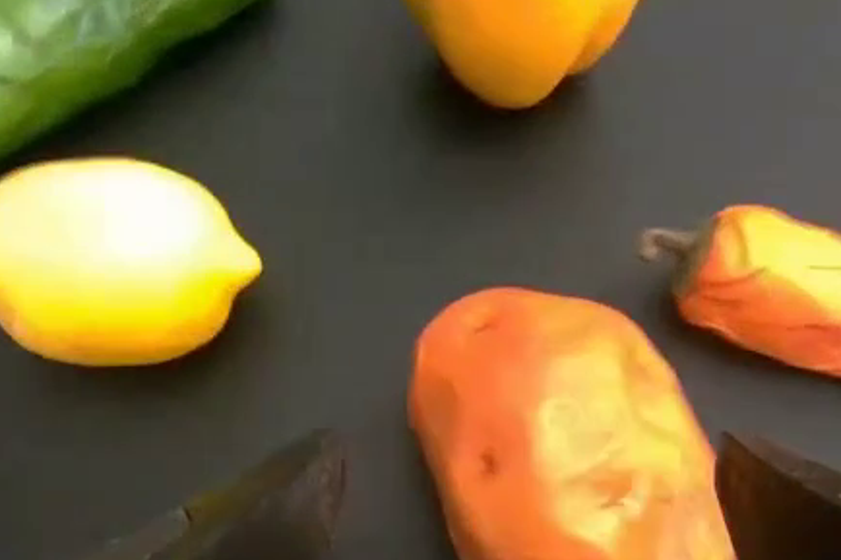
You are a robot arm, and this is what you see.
The yellow lemon within 200 millimetres of the fingers' ends? Answer yes or no. yes
The green cucumber within 400 millimetres of the fingers' ends? Answer yes or no. yes
The long orange pepper at (836, 305) within 200 millimetres of the fingers' ends? Answer yes or no. yes
The yellow bell pepper at (518, 41) within 80 millimetres of the fingers' ends? Answer yes or no. no
